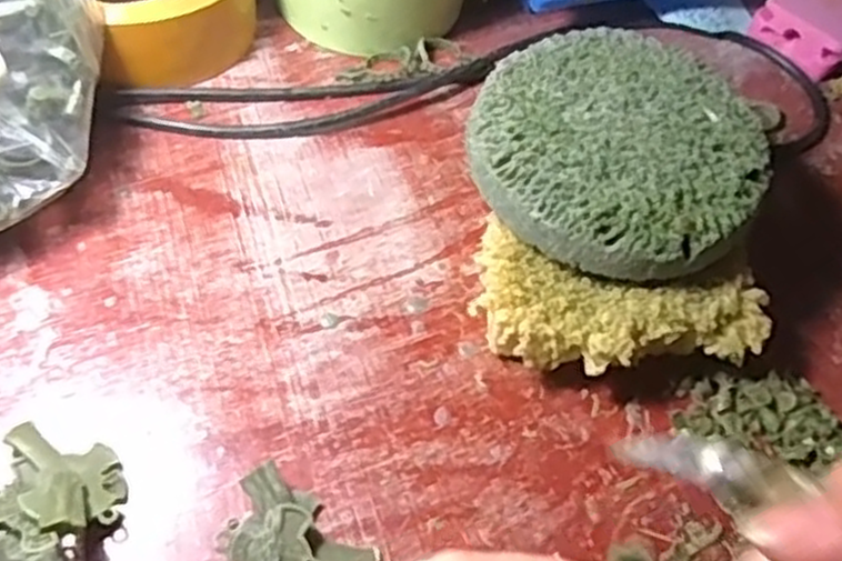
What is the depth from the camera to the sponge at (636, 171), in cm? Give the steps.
Opposite edges: (465, 150), (770, 150)
True size parallel to the image plane ≈ 11.1 cm
Apparent size = 770 − 465 = 305 px
Focal length ≈ 850 px
Distance from the camera = focal length × true size ÷ apparent size = 850 × 11.1 ÷ 305 = 30.9 cm
